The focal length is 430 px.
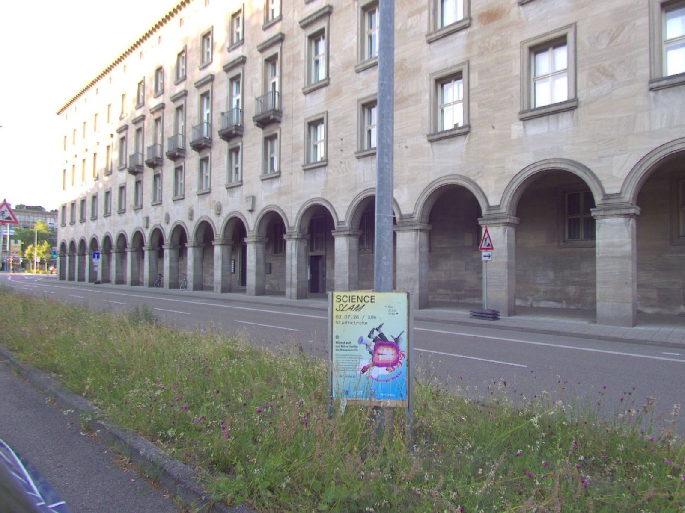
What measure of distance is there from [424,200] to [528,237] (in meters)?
4.58

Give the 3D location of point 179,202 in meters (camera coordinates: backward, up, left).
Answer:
(-30.97, 3.75, 11.59)

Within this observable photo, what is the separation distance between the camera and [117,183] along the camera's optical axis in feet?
130

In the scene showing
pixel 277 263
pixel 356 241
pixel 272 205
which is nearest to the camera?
pixel 356 241

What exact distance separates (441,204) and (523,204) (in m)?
3.94

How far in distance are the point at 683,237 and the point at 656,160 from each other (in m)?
3.92

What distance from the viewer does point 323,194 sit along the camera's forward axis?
20543 millimetres

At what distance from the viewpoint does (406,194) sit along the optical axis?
1710 centimetres

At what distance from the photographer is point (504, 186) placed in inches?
561

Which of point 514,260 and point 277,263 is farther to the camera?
point 277,263

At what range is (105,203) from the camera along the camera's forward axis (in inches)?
1644

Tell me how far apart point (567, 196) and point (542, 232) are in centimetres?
164

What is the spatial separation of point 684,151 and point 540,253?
20.9 ft

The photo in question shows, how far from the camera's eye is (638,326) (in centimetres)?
1162

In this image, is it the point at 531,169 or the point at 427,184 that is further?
the point at 427,184

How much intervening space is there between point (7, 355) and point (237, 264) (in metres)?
25.2

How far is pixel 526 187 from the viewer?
14.3 meters

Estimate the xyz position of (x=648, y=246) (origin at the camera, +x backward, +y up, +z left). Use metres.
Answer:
(-14.22, 0.33, -10.49)

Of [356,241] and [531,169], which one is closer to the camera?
[531,169]

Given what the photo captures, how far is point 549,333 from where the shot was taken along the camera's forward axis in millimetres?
11466

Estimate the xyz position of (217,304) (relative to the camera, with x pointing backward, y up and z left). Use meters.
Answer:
(-21.58, -2.32, 6.19)

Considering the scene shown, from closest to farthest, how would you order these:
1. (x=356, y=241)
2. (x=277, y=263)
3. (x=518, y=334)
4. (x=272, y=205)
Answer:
(x=518, y=334), (x=356, y=241), (x=272, y=205), (x=277, y=263)

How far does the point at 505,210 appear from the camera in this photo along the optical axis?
1423 cm
